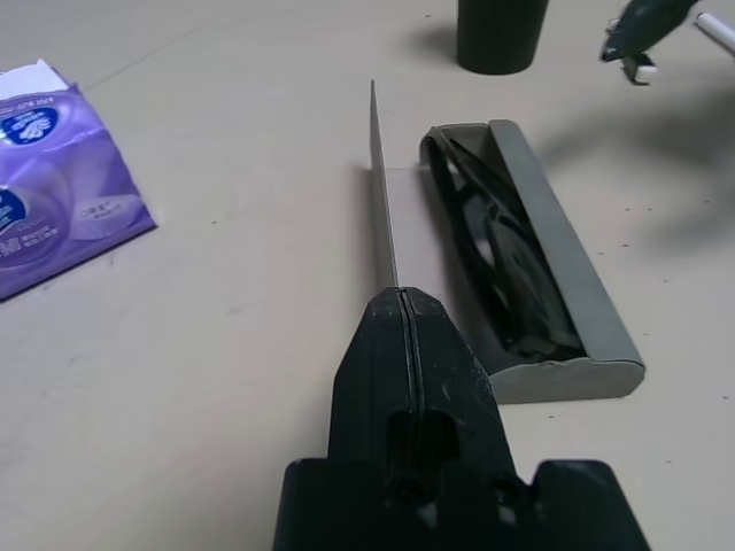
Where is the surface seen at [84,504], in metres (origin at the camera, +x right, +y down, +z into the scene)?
(-0.092, 0.075, 0.145)

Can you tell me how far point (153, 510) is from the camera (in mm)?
143

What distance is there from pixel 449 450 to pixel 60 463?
0.15m

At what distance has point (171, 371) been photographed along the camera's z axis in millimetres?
178

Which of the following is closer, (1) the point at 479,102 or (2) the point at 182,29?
(1) the point at 479,102

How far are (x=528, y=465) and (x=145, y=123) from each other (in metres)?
0.33

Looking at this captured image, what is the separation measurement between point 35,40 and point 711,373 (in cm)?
62.5

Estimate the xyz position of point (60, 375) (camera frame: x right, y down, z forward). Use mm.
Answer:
(-124, 40, 180)

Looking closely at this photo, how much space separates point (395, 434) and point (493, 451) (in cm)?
1.6

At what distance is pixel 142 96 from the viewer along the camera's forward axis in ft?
1.17

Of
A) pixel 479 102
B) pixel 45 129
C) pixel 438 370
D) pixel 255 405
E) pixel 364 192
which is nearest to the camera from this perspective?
pixel 438 370

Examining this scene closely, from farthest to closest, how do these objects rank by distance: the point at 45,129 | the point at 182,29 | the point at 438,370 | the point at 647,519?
the point at 182,29, the point at 45,129, the point at 647,519, the point at 438,370

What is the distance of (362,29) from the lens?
42.6cm

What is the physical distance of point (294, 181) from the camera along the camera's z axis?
262mm

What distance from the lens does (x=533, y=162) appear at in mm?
215

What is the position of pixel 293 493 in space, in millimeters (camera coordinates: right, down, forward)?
(-9, 27, 56)

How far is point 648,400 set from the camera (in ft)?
0.51

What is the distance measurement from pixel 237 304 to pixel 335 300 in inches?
1.74

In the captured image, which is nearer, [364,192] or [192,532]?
[192,532]

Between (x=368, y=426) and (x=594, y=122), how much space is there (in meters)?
0.28

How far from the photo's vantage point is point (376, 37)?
0.41 m

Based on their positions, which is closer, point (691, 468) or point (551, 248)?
point (691, 468)

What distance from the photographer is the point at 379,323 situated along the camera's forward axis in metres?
0.10
